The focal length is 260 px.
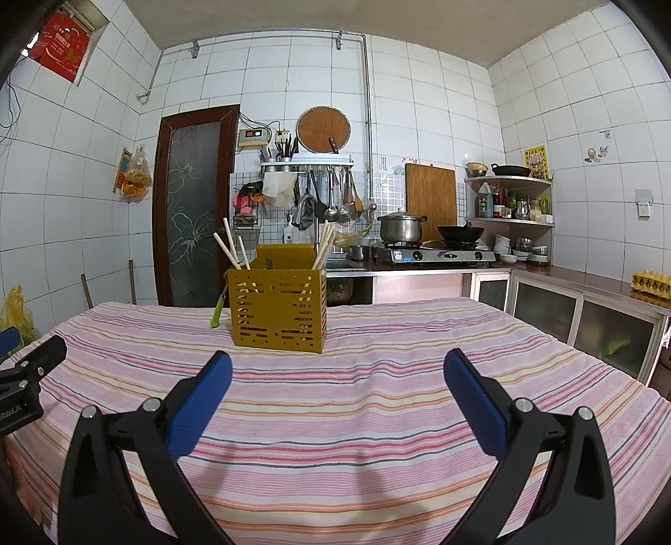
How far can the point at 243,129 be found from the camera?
58.60 inches

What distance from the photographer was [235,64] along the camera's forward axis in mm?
1387

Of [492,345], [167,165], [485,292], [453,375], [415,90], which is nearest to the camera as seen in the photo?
[453,375]

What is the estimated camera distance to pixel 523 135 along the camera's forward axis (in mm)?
1549

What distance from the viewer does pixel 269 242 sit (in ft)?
5.456

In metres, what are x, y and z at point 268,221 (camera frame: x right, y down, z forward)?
(-0.450, -0.358, 1.637)

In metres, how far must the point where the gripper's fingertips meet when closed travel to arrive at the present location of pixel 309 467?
0.128

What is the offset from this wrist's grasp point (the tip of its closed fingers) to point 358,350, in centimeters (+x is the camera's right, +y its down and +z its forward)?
(3.2, 7.9, 25.6)

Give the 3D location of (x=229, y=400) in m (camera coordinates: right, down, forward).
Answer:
(-0.122, 0.142, 0.250)

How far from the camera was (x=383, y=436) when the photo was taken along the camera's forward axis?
0.204 meters

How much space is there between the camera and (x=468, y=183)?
1.810 metres

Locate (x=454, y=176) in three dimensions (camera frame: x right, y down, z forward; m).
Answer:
(0.923, -0.775, 1.774)

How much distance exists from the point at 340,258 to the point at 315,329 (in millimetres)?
1296

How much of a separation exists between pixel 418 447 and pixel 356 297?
113.4 cm

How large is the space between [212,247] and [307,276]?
1.507m

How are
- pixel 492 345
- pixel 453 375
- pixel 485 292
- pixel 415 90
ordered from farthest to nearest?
pixel 415 90, pixel 485 292, pixel 492 345, pixel 453 375

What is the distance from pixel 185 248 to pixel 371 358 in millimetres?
1706

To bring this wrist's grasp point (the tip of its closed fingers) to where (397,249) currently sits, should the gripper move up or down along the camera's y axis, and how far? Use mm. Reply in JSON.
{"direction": "up", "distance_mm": 172}

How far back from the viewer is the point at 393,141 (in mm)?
1678

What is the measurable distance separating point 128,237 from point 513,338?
87.67 inches

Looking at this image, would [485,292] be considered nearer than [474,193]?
Yes

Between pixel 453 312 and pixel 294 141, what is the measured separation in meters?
1.526

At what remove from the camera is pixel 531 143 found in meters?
1.488

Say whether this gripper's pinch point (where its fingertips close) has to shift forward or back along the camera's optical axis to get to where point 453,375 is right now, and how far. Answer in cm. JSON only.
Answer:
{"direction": "back", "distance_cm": 3.6}

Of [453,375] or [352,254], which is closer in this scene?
[453,375]

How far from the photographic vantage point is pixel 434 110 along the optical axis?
168.4 cm

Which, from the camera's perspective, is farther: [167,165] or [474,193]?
[474,193]
